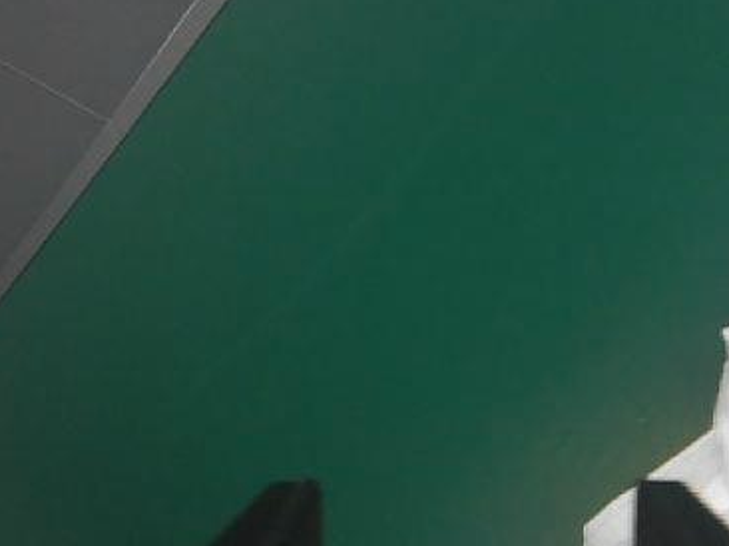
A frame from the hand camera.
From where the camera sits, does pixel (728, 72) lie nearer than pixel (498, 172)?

Yes.

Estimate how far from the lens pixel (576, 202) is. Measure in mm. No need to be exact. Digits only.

320

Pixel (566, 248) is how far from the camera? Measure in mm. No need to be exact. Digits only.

315

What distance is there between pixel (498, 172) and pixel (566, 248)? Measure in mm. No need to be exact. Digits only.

48

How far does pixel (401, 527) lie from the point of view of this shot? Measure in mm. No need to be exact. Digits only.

320

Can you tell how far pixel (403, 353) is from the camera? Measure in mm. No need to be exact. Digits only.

349

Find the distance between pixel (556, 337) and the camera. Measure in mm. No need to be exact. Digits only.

305

